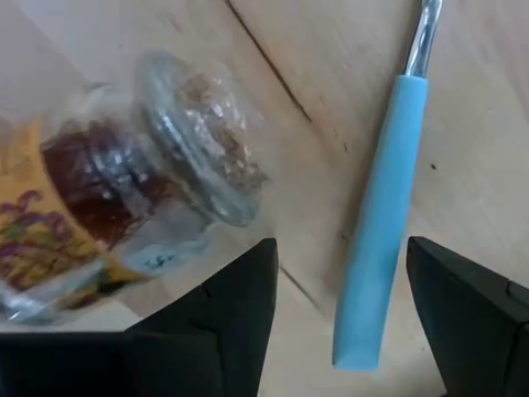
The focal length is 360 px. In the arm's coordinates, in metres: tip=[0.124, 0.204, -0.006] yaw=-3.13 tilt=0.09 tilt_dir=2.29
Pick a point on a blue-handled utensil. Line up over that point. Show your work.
Blue-handled utensil: at (379, 222)
Spot straight below the gripper: (351, 256)
Offset right in the picture: about 0.007 m
Offset up in the picture: about 0.014 m
Picture right, in the arm's axes = (cos(yaw), sin(yaw)) = (cos(-3.13), sin(-3.13)) = (-1.000, -0.012)
Picture up, in the arm's axes = (-sin(yaw), cos(yaw)) = (0.012, -1.000)
Move = offset right * picture right + offset up * picture up = 0.007 * (-1.000, -0.012) + 0.014 * (0.012, -1.000) = (-0.007, -0.014) m
Goal = tip + move = (0.124, 0.204) + (-0.007, -0.014) = (0.117, 0.190) m
Length of the move = sqrt((-0.007)^2 + (-0.014)^2) = 0.016 m
Lined up already (within 0.02 m)? 0.016 < 0.02, so yes
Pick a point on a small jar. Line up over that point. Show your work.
Small jar: at (99, 222)
Spot straight below the gripper: (351, 256)
Offset right in the picture: about -0.054 m
Offset up in the picture: about 0.030 m
Picture right, in the arm's axes = (cos(yaw), sin(yaw)) = (cos(-3.13), sin(-3.13)) = (-1.000, -0.012)
Picture up, in the arm's axes = (-sin(yaw), cos(yaw)) = (0.012, -1.000)
Move = offset right * picture right + offset up * picture up = -0.054 * (-1.000, -0.012) + 0.030 * (0.012, -1.000) = (0.054, -0.029) m
Goal = tip + move = (0.124, 0.204) + (0.054, -0.029) = (0.178, 0.175) m
Length of the move = sqrt(0.054^2 + (-0.029)^2) = 0.061 m
Lined up already (within 0.02 m)? 0.061 >= 0.02, so no
